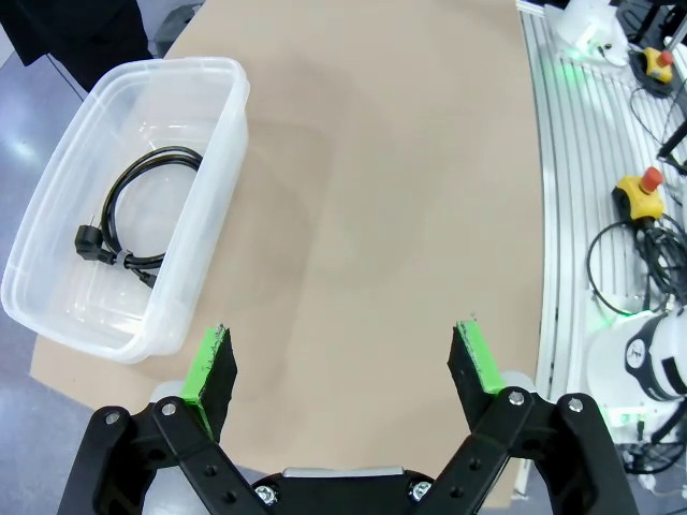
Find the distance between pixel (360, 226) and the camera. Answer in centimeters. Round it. It's roughly 43 cm from the lens.
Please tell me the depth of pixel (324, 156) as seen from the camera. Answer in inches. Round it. Somewhere near 18 in.
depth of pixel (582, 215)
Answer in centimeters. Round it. Roughly 60 cm.
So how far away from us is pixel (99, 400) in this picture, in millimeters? Looks like 369 mm.
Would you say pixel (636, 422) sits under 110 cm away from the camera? Yes
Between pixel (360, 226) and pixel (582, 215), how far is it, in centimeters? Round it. Around 44 cm.
